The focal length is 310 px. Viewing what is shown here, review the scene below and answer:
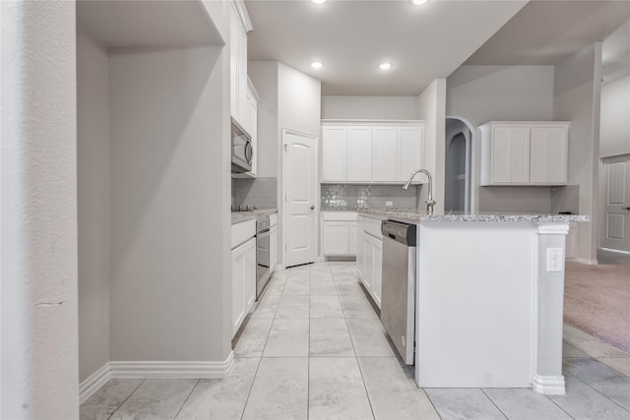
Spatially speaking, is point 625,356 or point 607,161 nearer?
point 625,356

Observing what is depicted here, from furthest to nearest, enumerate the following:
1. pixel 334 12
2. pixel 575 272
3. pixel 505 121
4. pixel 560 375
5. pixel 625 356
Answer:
pixel 505 121
pixel 575 272
pixel 334 12
pixel 625 356
pixel 560 375

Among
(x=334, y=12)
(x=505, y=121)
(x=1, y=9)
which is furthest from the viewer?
(x=505, y=121)

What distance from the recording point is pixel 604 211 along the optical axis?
664cm

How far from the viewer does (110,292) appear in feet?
5.63

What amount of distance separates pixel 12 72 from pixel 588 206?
257 inches

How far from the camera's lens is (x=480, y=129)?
5.51 metres

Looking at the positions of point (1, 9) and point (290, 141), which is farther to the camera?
point (290, 141)

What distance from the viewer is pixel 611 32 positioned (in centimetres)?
448

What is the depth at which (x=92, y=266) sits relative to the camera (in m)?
1.58

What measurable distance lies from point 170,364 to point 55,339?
1309 millimetres

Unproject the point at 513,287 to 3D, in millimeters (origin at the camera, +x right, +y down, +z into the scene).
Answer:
(1029, 403, 1602)

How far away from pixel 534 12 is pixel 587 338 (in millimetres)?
3897

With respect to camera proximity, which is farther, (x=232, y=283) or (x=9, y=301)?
(x=232, y=283)

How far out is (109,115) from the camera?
5.53 feet

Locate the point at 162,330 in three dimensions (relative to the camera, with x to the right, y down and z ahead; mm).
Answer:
(-852, 679, 1730)

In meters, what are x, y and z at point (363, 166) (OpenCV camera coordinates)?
(0.87, -0.77, 5.50)

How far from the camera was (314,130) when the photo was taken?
16.6ft

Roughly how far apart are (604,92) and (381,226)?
749 cm

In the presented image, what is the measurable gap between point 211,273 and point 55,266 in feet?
3.77

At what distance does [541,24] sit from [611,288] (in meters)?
3.49

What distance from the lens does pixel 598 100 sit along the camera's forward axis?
4.83 meters

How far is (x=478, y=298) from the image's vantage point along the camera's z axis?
1609 millimetres
